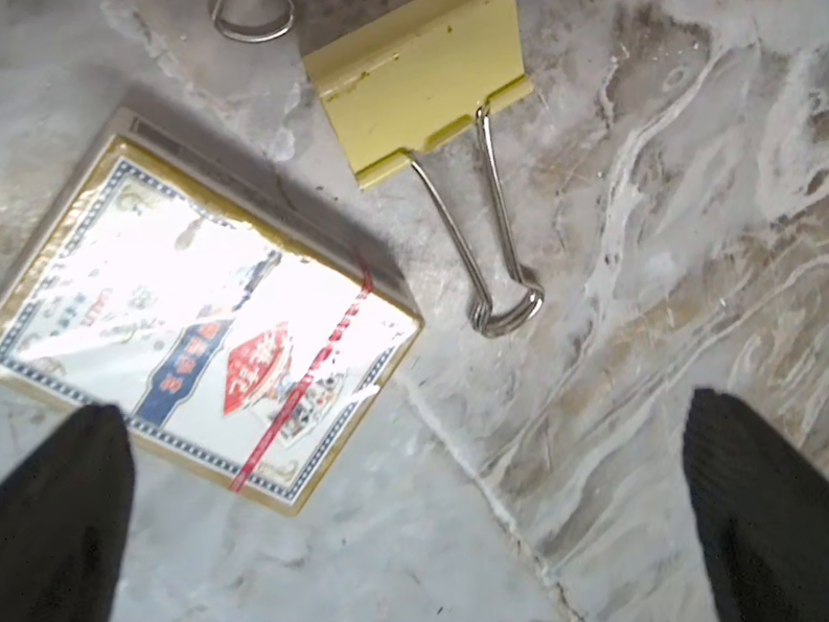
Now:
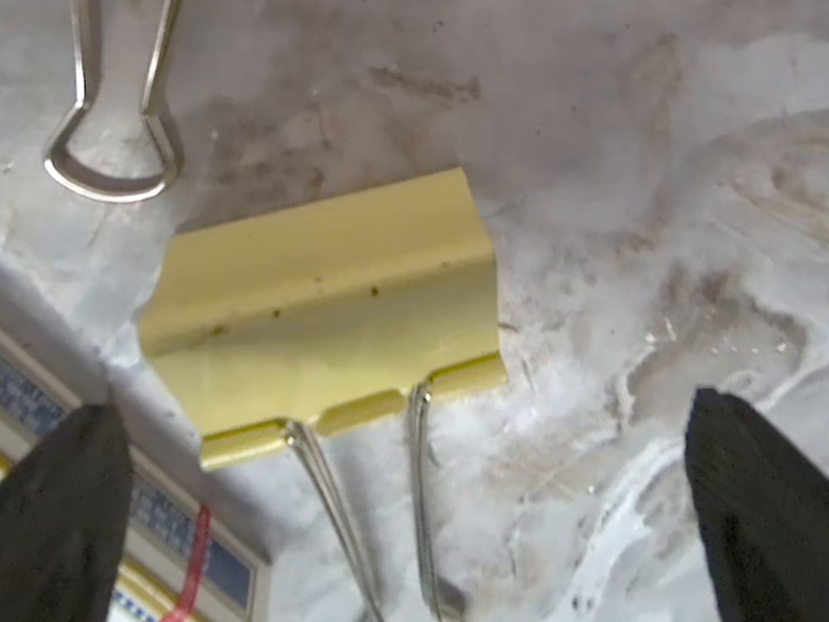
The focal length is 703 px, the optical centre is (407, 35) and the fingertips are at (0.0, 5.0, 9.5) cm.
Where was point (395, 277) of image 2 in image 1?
[460, 16]
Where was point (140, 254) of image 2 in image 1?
[283, 76]
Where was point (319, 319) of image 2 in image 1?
[420, 59]
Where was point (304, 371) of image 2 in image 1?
[413, 106]
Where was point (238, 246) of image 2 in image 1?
[352, 42]
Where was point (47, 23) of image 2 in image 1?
out of view
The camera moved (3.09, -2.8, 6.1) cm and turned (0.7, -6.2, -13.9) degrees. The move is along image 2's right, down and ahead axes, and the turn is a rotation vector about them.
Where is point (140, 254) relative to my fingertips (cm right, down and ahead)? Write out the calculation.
In image 1: (283, 76)
Lens distortion: small
Without the rotation = (283, 76) rotated by (-0.7, 6.2, 13.9) degrees = (352, 62)
Disparity in x = 352 - 140 = 212 px
Pixels from centre = 352 - 407 = -55 px
Depth = (focal length * move right - pixels from centre * move ahead) / disparity = (703 * 3.09 - (-55) * 6.1) / 212 = (2172.27 - (-335.5)) / 212 = 2507.77 / 212 = 11.8 cm
Right of the camera: about -4.5 cm
Down from the camera: about 3.4 cm
From the fingertips = (right, down, depth) - fingertips = (-4.5, 3.4, 11.8) - (0.0, 5.0, 9.5) = (-4.5, -1.6, 2.3) cm
Between the fingers? no
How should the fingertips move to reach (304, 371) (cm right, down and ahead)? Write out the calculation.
In image 1: (413, 106)
Lens distortion: small
Without the rotation = (413, 106) rotated by (-0.7, 6.2, 13.9) degrees = (470, 124)
Disparity in y = 124 - 371 = -247 px
Pixels from centre = 124 - 35 = 89 px
Depth = (focal length * move down - pixels from centre * move ahead) / disparity = (703 * (-2.8) - 89 * 6.1) / (-247) = (-1968.4 - 542.9) / (-247) = -2511.3 / (-247) = 10.2 cm
Right of the camera: about -1.5 cm
Down from the camera: about 4.5 cm
From the fingertips = (right, down, depth) - fingertips = (-1.5, 4.5, 10.2) - (0.0, 5.0, 9.5) = (-1.5, -0.5, 0.7) cm
Between the fingers? maybe
